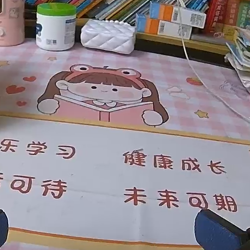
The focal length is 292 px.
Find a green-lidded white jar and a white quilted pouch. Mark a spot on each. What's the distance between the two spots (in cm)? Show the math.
Green-lidded white jar: pixel (55, 25), depth ≈ 60.6 cm
White quilted pouch: pixel (109, 37), depth ≈ 63.4 cm
Difference across the image ≈ 12.2 cm
Depth difference = 63.4 - 60.6 = 2.8 cm
Total distance = √(difference across the image² + depth difference²) = √(12.2² + 2.8²) = 12.5 cm
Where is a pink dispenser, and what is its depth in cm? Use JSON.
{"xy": [7, 11], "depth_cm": 60.3}
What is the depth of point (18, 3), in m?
0.609
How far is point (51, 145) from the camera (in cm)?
37.2
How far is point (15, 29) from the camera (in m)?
0.640
